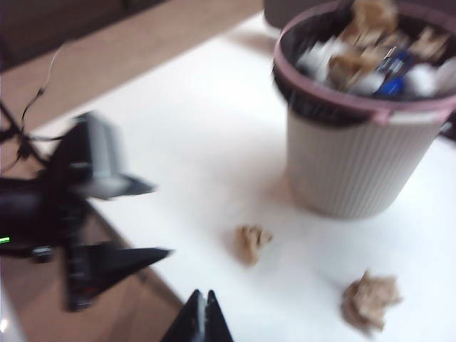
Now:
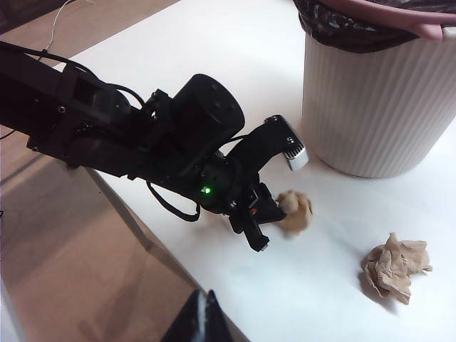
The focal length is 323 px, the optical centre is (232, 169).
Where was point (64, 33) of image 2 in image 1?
[60, 74]
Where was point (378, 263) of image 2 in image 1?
[356, 296]
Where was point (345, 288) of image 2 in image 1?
[330, 319]
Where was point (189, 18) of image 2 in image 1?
[185, 75]
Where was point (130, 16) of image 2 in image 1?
[124, 57]
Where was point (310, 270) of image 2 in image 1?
[300, 304]
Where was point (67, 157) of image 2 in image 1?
moved
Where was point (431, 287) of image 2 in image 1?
[402, 315]
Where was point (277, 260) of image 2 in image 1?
[271, 296]
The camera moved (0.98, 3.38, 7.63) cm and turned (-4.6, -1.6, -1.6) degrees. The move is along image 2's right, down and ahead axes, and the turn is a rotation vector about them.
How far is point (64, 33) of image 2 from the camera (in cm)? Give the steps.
Same point in image 1: (60, 74)
Lens distortion: small
With the camera's turn undone = (60, 74) rotated by (4.6, 1.6, 1.6) degrees = (70, 42)
Shift in y = 42 - 33 = 9 px, too small to triangulate
Depth ≈ 221.2 cm
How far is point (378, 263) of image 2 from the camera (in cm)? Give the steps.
Same point in image 1: (356, 296)
Lens distortion: small
With the camera's turn undone = (356, 296) rotated by (4.6, 1.6, 1.6) degrees = (360, 272)
Shift in x = 360 - 378 = -18 px
Pixels from centre = 360 - 232 = 128 px
Depth = (focal length · move right - pixels from centre · move ahead) / shift = (323 · 0.98 - 128 · 7.63) / (-18) = (316.54 - 976.64) / (-18) = -660.1 / (-18) = 36.7 cm
